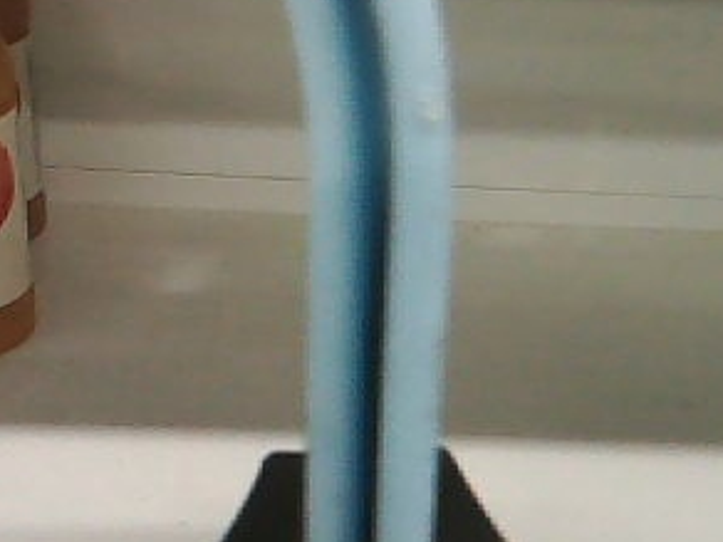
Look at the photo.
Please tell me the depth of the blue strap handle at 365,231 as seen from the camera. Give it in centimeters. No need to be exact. 9 cm
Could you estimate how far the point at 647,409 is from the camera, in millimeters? 497 mm
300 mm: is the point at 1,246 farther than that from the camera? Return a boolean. true
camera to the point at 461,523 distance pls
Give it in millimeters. 101 mm
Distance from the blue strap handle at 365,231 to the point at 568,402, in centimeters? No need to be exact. 42 cm
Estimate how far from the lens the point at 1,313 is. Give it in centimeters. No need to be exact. 50 cm
